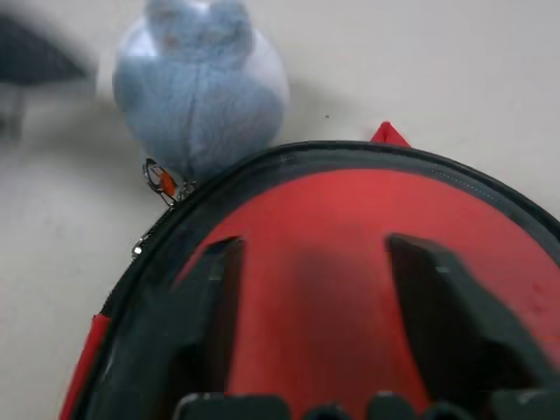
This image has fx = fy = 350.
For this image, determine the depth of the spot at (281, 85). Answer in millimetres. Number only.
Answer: 147
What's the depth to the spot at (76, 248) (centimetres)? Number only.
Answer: 16.3
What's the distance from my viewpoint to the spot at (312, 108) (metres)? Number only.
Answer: 0.191
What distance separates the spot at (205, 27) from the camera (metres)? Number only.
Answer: 0.117
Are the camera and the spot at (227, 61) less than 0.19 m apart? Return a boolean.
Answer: True
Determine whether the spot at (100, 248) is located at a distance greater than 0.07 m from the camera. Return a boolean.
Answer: True
